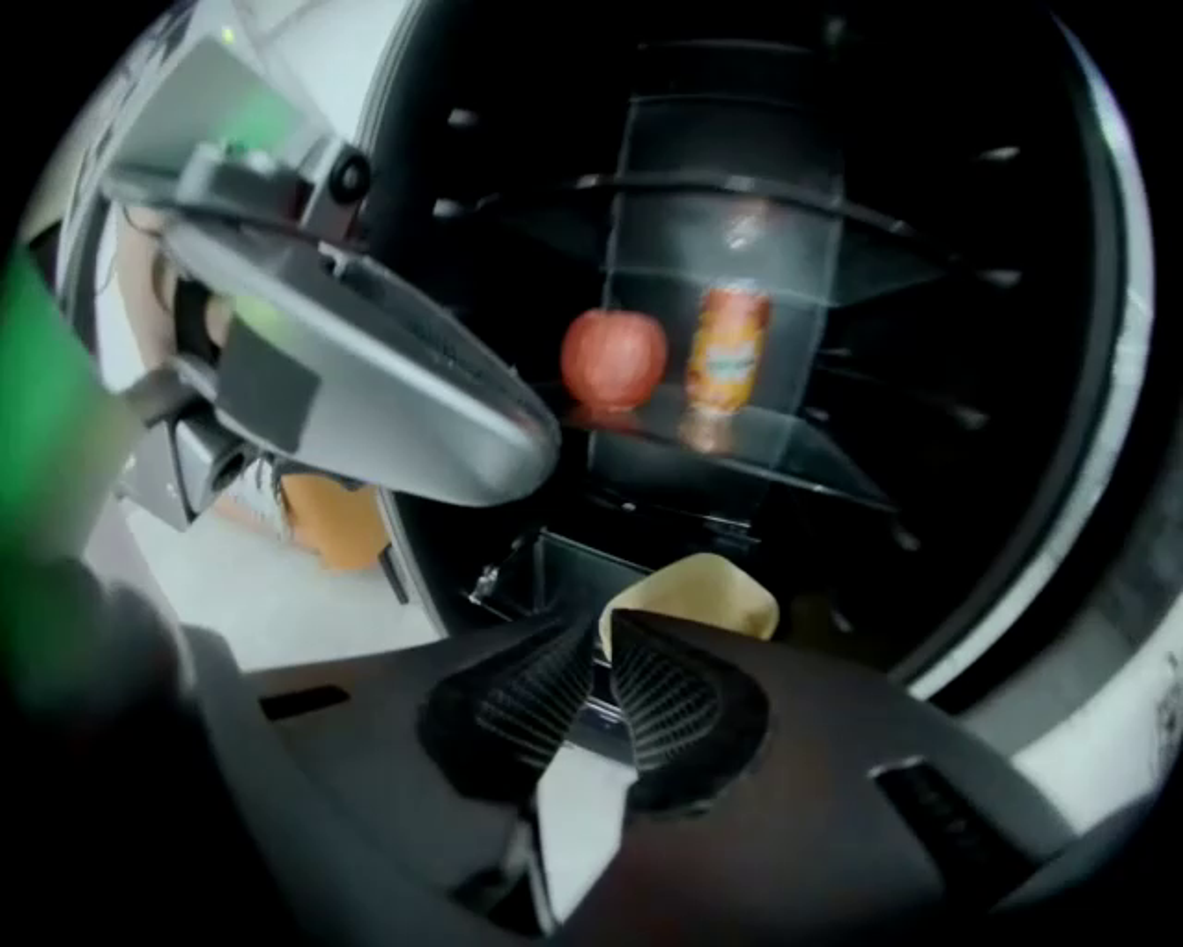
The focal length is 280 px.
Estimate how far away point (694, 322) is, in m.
0.286
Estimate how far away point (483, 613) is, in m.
0.280
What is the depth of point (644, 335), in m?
0.176
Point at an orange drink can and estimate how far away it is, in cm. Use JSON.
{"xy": [725, 346], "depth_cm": 19.8}
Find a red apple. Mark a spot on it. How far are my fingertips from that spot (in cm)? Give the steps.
Where the fingertips would meet: pixel (578, 601), depth ≈ 10.7 cm
Red apple: pixel (614, 361), depth ≈ 17.3 cm
Ahead = object depth − fingertip depth = 17.3 − 10.7 = 6.6 cm
Right of the fingertips ≈ 1.9 cm
Down from the fingertips ≈ -12.3 cm
Total distance = √(ahead² + right² + down²) = √(6.6² + 1.9² + (-12.3)²) = 14.1 cm
